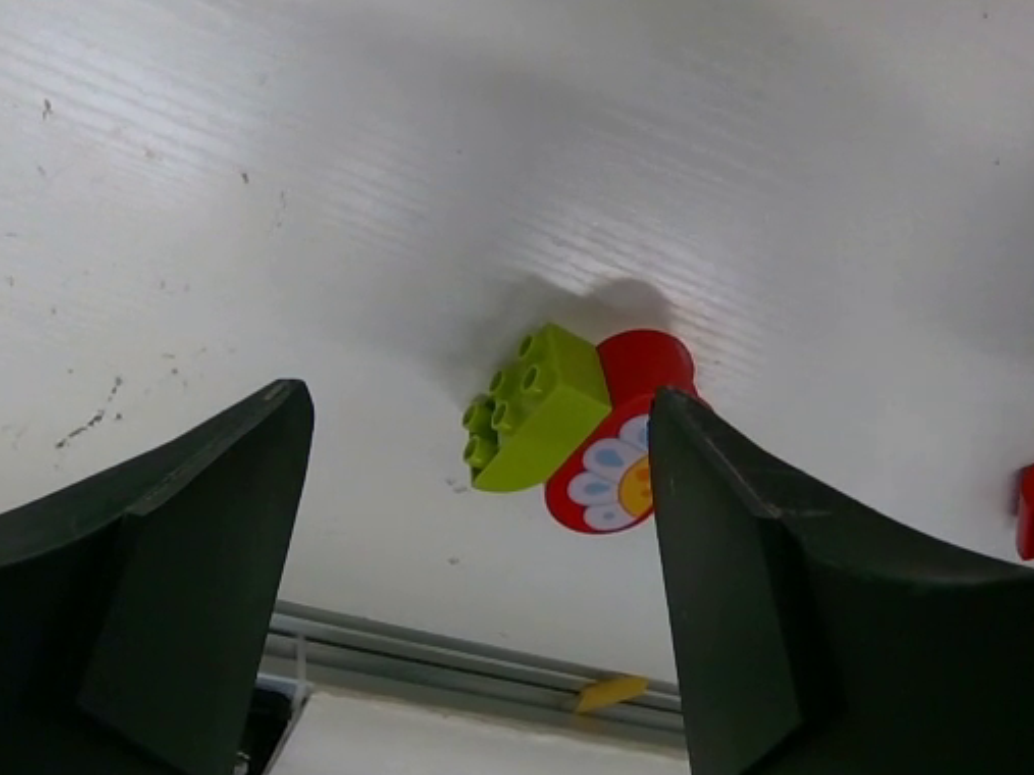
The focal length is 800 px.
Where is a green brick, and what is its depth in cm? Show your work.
Location: (549, 400)
Edge pixels: (474, 485), (593, 345)
Apparent span = sqrt((593 - 474)^2 + (485 - 345)^2) = 184 px
Actual span: about 5.7 cm
Distance from the camera = focal length * actual span / apparent span = 800 * 5.7 / 184 = 24.8 cm
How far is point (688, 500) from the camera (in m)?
0.112
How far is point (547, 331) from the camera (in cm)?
24.8
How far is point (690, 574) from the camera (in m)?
0.111
